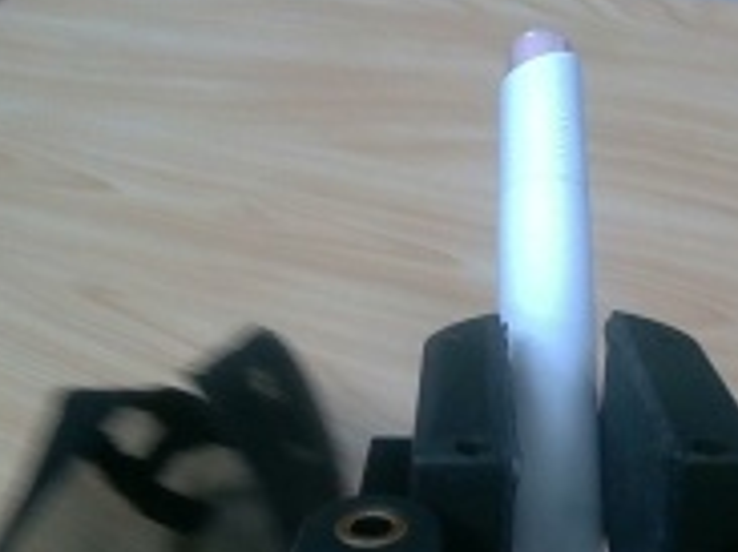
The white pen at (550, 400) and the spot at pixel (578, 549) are 17 mm apart.
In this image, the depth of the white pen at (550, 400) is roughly 97 mm.
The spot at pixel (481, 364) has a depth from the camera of 92 mm.
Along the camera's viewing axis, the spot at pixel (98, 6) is 561 mm out.
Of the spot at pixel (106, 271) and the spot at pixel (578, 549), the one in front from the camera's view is the spot at pixel (578, 549).
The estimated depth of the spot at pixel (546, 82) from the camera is 135 mm.
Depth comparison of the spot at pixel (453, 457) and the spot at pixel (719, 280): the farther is the spot at pixel (719, 280).
